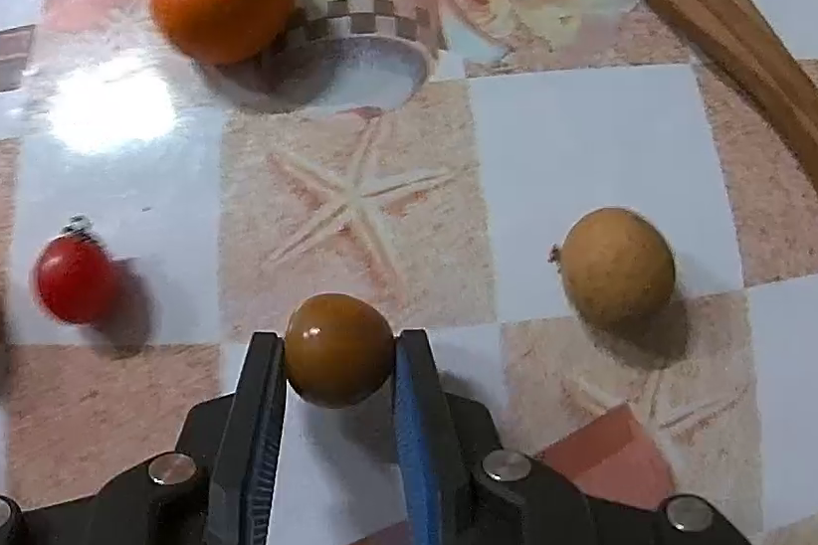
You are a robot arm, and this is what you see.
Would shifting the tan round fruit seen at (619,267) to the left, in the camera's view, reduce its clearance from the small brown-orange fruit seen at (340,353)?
yes

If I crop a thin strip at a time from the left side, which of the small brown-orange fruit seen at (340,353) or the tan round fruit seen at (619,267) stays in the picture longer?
the tan round fruit

